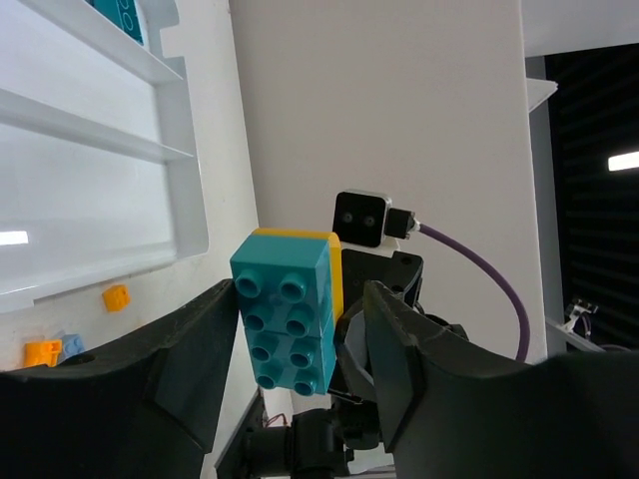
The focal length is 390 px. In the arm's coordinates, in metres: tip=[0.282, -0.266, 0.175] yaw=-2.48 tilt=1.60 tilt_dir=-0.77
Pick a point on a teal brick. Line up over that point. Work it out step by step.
Teal brick: at (285, 323)
Going straight down, the gripper lands at: (306, 287)
Gap right in the image ≈ 0.000 m
Gap up in the image ≈ -0.016 m
Image right, in the arm's axes = (cos(yaw), sin(yaw)) = (cos(-2.48), sin(-2.48)) = (-0.789, -0.614)
Image up, in the arm's axes = (-sin(yaw), cos(yaw)) = (0.614, -0.789)
Move = gap right * image right + gap up * image up = 0.000 * (-0.789, -0.614) + (-0.016) * (0.614, -0.789) = (-0.010, 0.013) m
Goal = tip + move = (0.282, -0.266) + (-0.010, 0.013) = (0.272, -0.253) m
Length of the move = sqrt((-0.010)^2 + 0.013^2) = 0.016 m
Already lined up (within 0.02 m)? 0.016 < 0.02, so yes
